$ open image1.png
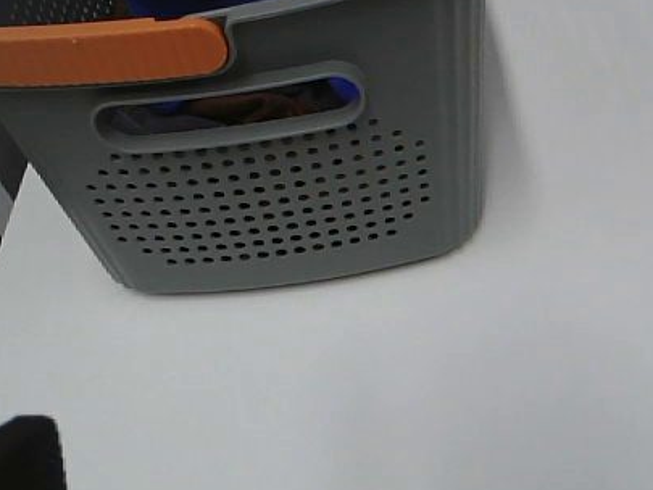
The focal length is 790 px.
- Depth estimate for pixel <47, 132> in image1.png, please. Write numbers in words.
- Thirty-eight centimetres
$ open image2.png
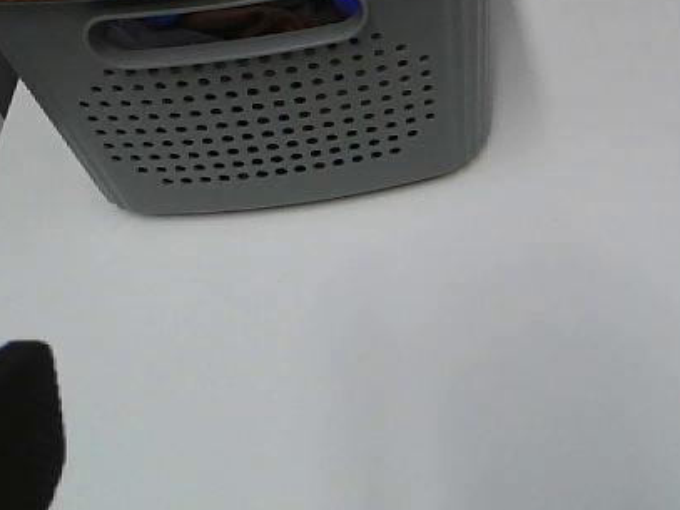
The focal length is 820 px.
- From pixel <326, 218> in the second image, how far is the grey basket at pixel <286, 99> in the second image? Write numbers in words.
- Nine centimetres
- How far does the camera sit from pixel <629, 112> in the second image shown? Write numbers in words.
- Forty-seven centimetres
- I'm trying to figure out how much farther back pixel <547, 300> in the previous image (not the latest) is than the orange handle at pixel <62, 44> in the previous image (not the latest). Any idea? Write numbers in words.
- Eleven centimetres
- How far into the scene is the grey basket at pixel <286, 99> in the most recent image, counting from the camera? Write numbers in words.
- Thirty-nine centimetres
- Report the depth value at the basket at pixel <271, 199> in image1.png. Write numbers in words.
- Forty centimetres
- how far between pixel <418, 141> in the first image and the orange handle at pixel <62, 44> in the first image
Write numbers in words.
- Sixteen centimetres
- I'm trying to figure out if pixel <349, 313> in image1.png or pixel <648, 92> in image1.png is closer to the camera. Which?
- Pixel <349, 313> in image1.png
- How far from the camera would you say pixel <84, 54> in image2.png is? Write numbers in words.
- Thirty-seven centimetres
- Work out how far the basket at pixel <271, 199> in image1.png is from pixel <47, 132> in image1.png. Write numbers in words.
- Eleven centimetres
